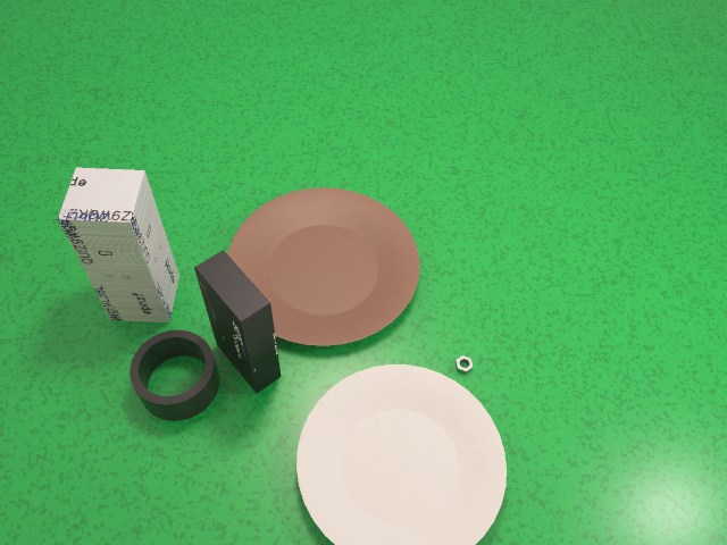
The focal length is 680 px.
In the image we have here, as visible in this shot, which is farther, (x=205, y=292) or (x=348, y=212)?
(x=348, y=212)

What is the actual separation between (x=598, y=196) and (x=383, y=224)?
33.5cm

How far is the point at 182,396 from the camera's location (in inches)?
30.20

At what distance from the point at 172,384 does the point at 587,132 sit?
75.1cm

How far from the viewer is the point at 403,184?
3.360ft

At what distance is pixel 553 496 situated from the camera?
76.7 centimetres

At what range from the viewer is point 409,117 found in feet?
3.631

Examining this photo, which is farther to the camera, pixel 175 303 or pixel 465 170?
pixel 465 170

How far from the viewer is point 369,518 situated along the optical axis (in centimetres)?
74.1

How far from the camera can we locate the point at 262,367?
0.785 metres

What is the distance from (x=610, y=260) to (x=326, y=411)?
0.460 meters

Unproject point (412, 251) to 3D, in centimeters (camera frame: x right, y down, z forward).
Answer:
(6.7, -2.9, 92.8)

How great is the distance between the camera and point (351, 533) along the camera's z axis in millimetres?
722

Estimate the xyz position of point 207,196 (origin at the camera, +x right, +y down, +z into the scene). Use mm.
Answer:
(-229, -111, 996)

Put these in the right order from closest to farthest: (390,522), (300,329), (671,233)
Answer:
1. (390,522)
2. (300,329)
3. (671,233)

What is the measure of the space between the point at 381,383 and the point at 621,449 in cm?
29.4

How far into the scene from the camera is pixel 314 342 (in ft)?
2.765
